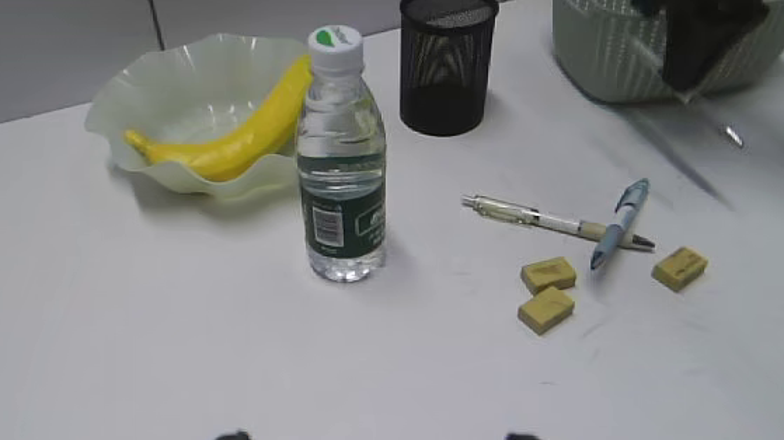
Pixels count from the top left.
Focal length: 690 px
If a sideways scanning beam hits the bottle near <341, 147> after the pale blue pen near <634, 196>, is it travelling toward the left or right?

left

In a horizontally mirrored copy of this shot, the grey pen near <491, 208> sits on which side of the white-green cap near <335, 44>, left or right?

left

Tracing a straight line with your finger from the pale blue pen near <634, 196> toward the grey pen near <491, 208>, do you move right or left?

left

